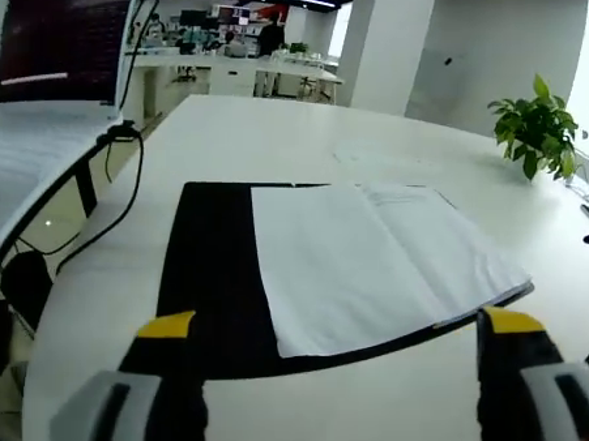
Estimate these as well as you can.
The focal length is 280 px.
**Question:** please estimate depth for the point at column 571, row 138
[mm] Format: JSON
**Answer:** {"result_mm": 559}

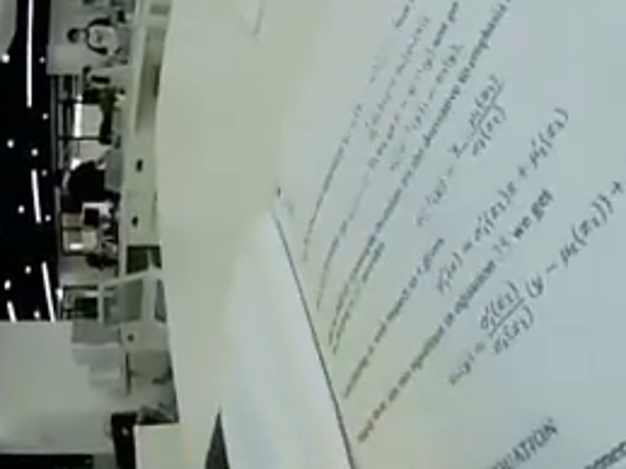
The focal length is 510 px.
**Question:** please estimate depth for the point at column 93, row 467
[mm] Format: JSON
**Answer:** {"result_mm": 4374}

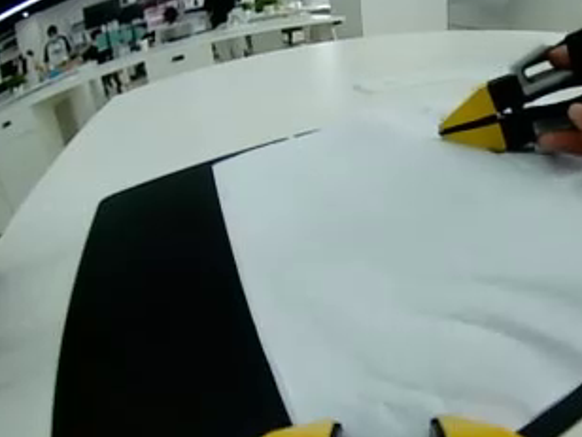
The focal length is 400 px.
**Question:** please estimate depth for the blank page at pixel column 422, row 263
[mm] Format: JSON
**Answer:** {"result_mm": 179}

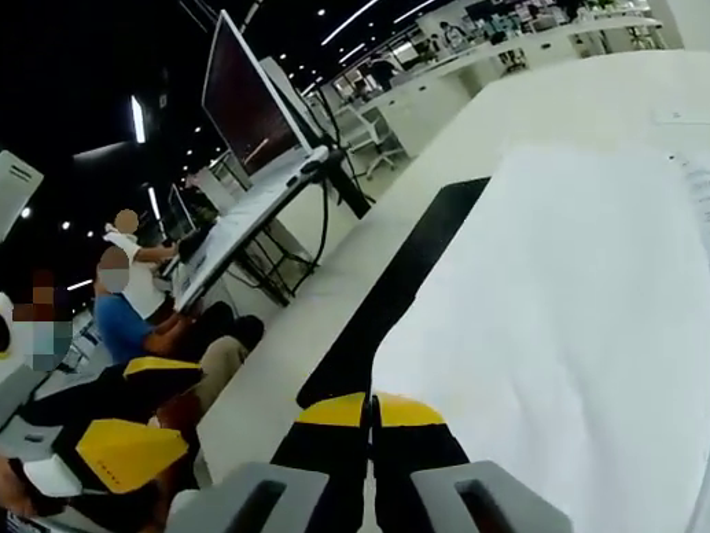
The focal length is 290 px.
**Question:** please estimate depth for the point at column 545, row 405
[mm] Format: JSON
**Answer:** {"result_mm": 112}

